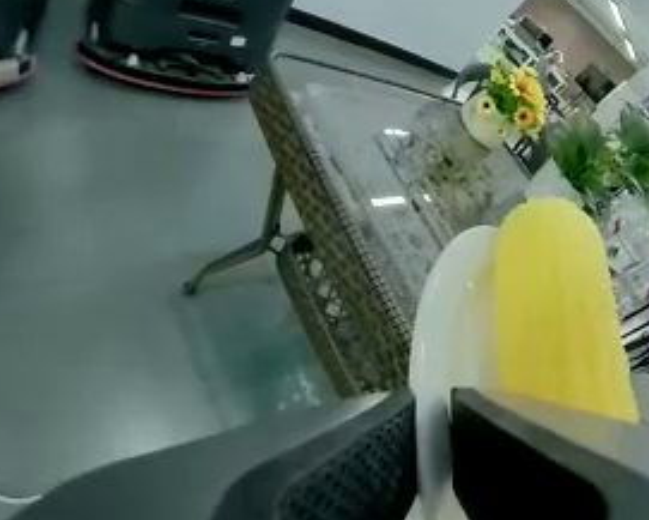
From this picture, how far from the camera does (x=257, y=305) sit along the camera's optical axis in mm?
996

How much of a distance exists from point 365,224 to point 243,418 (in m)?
0.647

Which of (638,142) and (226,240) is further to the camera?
(226,240)

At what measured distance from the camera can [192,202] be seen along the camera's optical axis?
1.056m

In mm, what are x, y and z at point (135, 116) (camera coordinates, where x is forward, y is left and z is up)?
(1092, 618, 431)

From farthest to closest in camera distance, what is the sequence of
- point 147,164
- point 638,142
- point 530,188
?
point 147,164, point 530,188, point 638,142

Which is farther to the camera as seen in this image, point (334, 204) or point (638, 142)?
point (638, 142)

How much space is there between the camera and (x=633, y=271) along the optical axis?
17.50 inches

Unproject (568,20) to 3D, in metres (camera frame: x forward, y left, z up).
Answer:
(3.551, -3.204, 3.320)

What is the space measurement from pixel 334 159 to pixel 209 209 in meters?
0.739

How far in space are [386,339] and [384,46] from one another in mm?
2753

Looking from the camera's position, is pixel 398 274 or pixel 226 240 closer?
pixel 398 274

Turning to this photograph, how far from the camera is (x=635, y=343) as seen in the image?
5.279 ft

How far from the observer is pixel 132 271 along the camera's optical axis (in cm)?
88.3

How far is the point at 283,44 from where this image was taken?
6.345 feet

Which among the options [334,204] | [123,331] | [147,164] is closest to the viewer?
[334,204]

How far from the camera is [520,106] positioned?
575 millimetres

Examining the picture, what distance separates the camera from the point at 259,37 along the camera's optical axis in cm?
116.0

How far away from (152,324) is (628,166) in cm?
104.6

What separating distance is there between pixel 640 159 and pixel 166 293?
1.055 metres

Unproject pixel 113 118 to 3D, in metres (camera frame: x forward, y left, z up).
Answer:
(1.045, 0.664, 0.406)

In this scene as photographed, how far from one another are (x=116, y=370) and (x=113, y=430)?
123 mm

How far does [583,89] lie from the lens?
359.8cm
